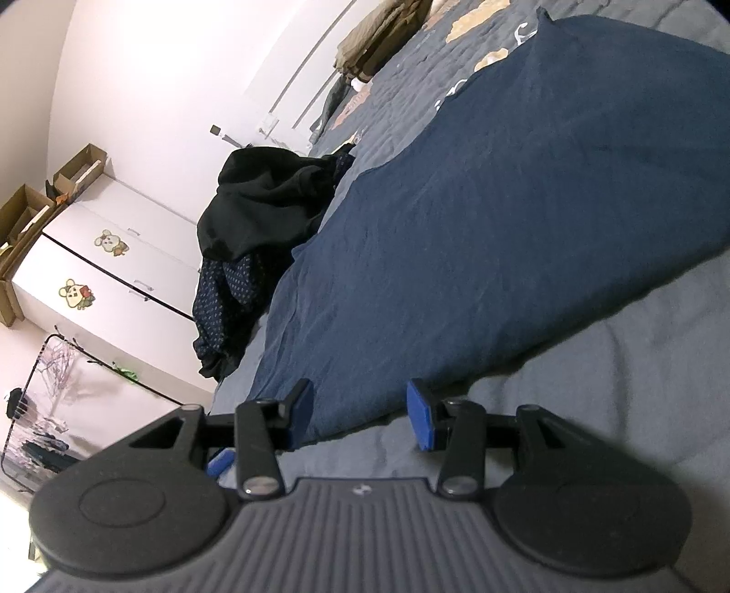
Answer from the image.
which one is more distant pixel (370, 59) or pixel (109, 120)
Format: JSON
=> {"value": "pixel (109, 120)"}
closer one? pixel (259, 39) / pixel (170, 201)
Format: JSON
=> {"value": "pixel (259, 39)"}
How much extra depth does pixel (274, 118) have over pixel (375, 339) (centimetres)? Format: JSON
=> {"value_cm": 146}
Let me know the depth of pixel (544, 305). (Unit: centimetres) Format: JSON
=> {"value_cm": 14}
Give the 3D distance separating pixel (109, 120) and pixel (375, 339). (Unit: centimetres) Format: JSON
=> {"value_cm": 265}
